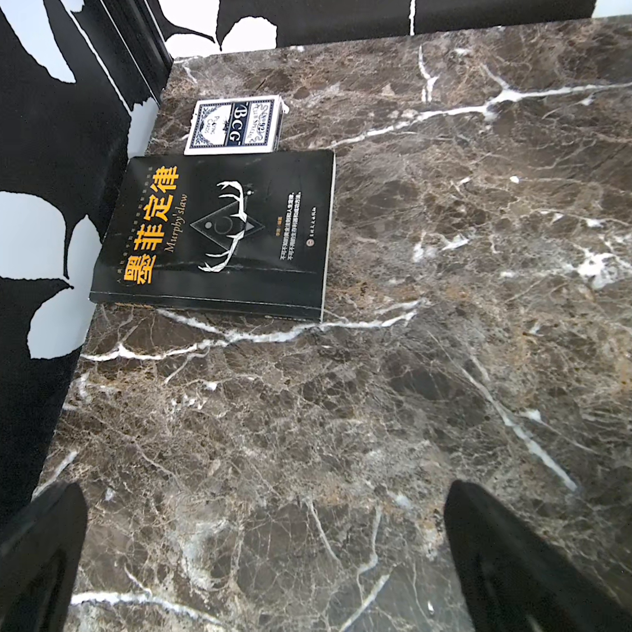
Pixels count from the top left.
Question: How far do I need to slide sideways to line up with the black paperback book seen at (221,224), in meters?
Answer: Left: 0.04 m.

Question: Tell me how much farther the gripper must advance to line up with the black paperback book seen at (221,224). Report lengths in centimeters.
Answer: 26 cm.

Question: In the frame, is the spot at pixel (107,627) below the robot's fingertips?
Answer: Yes.

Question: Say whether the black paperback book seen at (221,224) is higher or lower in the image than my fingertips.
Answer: Higher.

